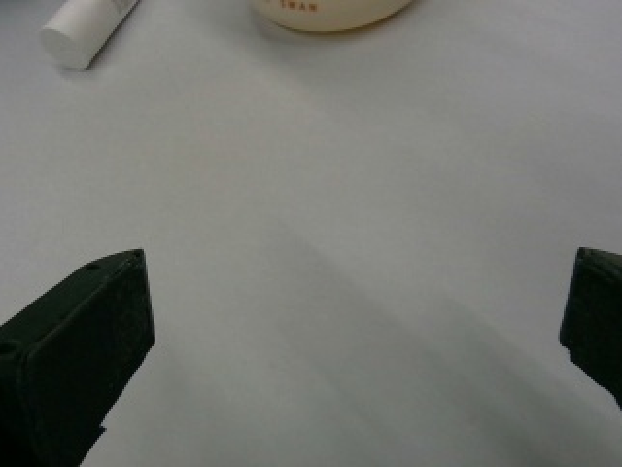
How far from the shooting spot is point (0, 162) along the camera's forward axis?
20.0 centimetres

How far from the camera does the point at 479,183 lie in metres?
0.15

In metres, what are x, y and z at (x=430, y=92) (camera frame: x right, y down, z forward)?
(0.051, -0.060, 0.178)

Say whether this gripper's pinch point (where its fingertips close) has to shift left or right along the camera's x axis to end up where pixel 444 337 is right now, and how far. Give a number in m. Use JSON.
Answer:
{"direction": "right", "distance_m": 0.030}

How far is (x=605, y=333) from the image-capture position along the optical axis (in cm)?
7.6

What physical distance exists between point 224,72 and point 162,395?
14.8 centimetres

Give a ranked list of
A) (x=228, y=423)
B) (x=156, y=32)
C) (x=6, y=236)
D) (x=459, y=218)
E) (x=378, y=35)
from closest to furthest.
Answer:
(x=228, y=423) < (x=459, y=218) < (x=6, y=236) < (x=378, y=35) < (x=156, y=32)

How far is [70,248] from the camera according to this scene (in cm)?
16.8

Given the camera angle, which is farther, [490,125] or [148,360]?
[490,125]

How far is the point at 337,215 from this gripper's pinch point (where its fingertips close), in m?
0.04

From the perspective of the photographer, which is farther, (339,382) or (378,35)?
(378,35)

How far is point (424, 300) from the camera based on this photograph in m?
0.14

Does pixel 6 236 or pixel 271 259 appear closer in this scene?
pixel 271 259

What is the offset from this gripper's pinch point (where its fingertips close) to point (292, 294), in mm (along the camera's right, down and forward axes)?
(-16, 14, 31)

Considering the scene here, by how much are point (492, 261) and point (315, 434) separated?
77mm

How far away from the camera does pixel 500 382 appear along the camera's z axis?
0.392 ft

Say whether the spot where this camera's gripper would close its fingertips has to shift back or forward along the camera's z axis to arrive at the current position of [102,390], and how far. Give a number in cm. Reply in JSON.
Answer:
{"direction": "back", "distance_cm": 4.0}

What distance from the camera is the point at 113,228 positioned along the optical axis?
0.555ft

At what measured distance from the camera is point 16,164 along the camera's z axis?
197mm

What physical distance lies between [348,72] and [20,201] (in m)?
0.16

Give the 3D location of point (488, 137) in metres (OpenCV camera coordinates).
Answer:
(0.069, -0.037, 0.161)

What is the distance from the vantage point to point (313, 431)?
0.397ft

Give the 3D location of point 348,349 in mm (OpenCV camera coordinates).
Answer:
(12, 36, 131)

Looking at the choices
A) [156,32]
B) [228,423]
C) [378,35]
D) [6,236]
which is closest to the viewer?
[228,423]

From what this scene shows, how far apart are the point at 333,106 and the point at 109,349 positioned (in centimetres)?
13.9

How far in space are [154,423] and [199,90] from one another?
146 mm

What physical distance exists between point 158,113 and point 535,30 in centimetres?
17.5
